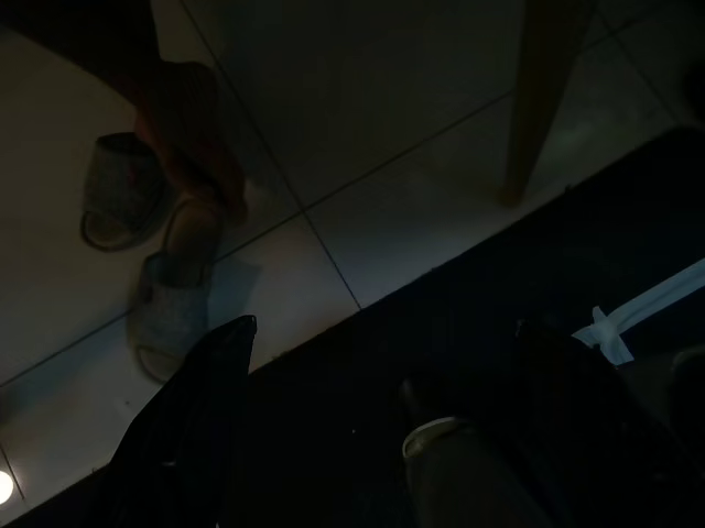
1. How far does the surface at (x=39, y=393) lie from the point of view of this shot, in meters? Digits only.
0.568
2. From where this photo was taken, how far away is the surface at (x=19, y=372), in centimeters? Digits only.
57.3
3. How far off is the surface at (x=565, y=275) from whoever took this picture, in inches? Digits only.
21.9
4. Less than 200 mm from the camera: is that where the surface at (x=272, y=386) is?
No.
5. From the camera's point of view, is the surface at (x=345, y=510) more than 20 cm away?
Yes.
